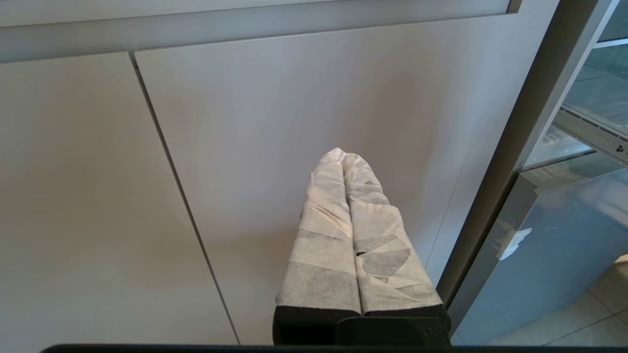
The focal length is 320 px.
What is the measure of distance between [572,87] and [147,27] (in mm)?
617

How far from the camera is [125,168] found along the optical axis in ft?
1.091

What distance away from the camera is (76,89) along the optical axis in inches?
10.75

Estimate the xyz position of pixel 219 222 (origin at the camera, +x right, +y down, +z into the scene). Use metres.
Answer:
(-0.127, 0.056, 0.425)

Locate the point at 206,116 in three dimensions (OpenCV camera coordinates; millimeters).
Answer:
(-112, -66, 330)

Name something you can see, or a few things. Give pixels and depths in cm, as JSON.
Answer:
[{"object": "beige cabinet door", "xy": [304, 123], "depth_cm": 37.8}]

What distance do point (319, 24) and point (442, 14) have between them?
149 mm

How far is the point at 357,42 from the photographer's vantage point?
0.338 m

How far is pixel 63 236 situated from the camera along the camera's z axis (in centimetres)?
35.6

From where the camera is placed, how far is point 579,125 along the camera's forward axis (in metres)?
0.531

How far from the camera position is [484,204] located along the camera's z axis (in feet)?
2.192

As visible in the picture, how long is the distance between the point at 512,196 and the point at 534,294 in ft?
1.664

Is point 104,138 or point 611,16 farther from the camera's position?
point 611,16

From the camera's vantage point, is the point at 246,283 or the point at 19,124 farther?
the point at 246,283

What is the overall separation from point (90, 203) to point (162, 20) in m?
0.210

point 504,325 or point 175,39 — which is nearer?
point 175,39

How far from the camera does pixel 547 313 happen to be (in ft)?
3.716

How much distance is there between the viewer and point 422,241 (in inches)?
26.42
